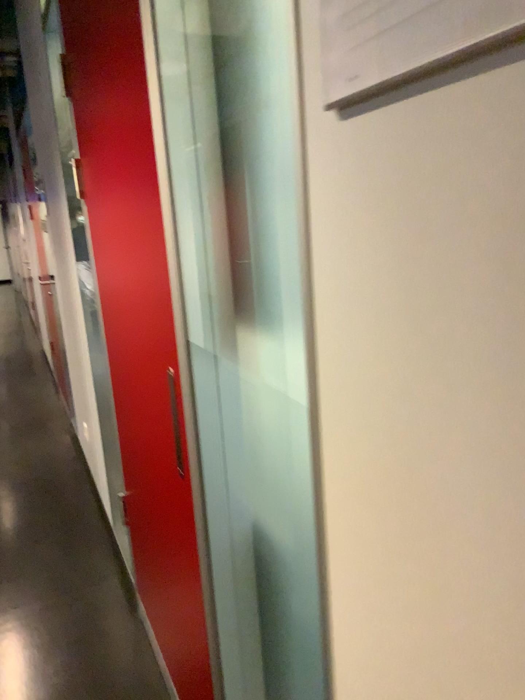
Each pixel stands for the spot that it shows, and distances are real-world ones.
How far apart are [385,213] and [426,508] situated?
0.74ft

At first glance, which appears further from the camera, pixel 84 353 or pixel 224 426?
pixel 84 353

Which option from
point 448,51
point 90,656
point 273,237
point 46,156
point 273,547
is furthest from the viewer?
point 46,156

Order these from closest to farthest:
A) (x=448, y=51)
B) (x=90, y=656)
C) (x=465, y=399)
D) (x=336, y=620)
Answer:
(x=448, y=51), (x=465, y=399), (x=336, y=620), (x=90, y=656)

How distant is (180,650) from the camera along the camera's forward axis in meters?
1.42

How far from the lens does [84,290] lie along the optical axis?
2646 millimetres

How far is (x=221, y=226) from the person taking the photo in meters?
0.96

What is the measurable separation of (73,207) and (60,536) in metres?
1.54

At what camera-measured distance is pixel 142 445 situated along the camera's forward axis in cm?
153

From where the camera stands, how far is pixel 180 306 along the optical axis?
3.34 ft

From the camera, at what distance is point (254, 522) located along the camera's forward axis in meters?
1.06

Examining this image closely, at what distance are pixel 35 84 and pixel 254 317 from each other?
1.78m

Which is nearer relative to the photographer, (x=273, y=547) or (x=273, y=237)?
(x=273, y=237)

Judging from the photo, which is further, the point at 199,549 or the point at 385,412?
the point at 199,549

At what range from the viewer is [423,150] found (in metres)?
0.39

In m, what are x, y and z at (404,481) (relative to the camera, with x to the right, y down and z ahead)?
(0.11, 0.11, 0.46)

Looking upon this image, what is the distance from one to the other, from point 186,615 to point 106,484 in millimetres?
1346

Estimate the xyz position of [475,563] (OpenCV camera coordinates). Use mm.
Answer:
(145, 149, 392)

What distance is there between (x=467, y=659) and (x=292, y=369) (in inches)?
20.6

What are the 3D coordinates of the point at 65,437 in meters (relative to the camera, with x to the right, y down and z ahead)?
(-1.37, 0.67, 4.06)

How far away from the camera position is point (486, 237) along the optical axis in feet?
1.14

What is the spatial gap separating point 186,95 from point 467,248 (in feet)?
2.33

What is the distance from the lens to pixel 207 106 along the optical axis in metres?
0.93
